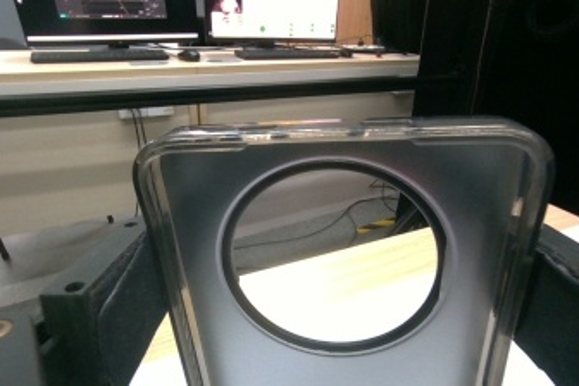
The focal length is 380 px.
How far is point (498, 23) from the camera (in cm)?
124.2
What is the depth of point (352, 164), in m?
0.074
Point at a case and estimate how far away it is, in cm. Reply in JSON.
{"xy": [467, 168], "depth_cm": 7.2}
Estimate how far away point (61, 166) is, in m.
1.175
